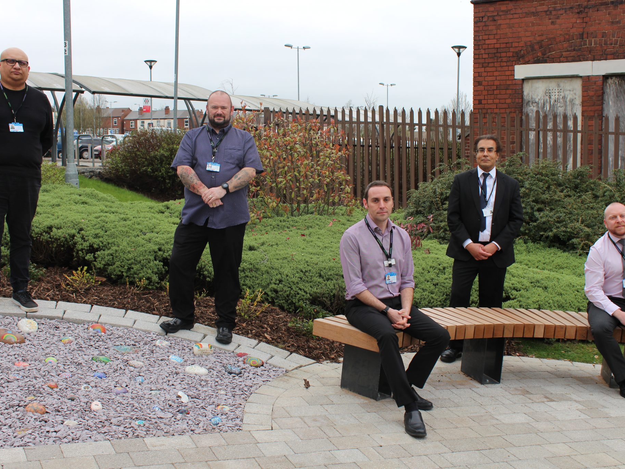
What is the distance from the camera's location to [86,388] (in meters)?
4.01

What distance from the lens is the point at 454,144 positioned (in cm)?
1155

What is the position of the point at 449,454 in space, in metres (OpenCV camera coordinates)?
(0.75, 1.20, 3.48)

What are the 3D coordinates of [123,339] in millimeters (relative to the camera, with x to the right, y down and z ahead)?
(-1460, 811, 4970)

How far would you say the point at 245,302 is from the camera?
232 inches

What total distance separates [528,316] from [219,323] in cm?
244

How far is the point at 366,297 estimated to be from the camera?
4190 mm

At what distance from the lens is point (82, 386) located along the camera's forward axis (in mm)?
4032

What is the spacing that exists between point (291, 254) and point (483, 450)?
3.66 m

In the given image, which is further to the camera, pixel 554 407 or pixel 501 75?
pixel 501 75

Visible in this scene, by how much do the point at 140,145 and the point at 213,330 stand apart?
12.3 meters

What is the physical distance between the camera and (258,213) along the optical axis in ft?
28.5

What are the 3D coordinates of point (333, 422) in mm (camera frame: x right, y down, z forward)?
(126, 1138, 3868)

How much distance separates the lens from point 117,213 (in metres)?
7.87

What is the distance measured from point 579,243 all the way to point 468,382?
3708mm

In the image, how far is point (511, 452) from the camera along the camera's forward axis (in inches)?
139

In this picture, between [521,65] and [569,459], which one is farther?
[521,65]

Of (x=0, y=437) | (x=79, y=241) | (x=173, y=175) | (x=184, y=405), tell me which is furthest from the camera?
(x=173, y=175)

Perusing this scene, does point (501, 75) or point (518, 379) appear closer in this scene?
point (518, 379)

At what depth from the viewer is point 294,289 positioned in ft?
20.3

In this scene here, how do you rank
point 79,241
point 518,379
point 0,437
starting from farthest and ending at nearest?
1. point 79,241
2. point 518,379
3. point 0,437

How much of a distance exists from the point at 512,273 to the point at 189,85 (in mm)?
23653

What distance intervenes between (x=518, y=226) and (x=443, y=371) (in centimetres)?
132
